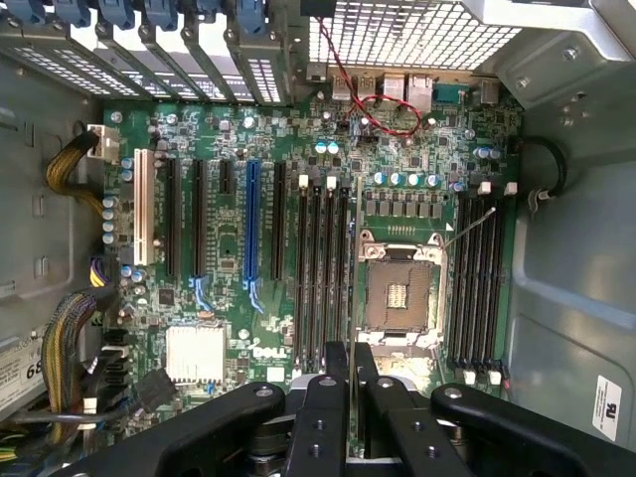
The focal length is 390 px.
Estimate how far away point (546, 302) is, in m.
0.269
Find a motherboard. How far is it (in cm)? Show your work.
Position in the image: (270, 234)
Endpoints: (111, 267), (510, 247)
Size in pixels = sqrt((510 - 111)**2 + (267 - 247)**2) = 400 px
Real size ~ 31.3 cm
Distance = focal length * real size / size in pixels = 390 * 31.3 / 400 = 30.5 cm
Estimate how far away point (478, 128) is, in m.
0.303
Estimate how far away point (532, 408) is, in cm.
27.8
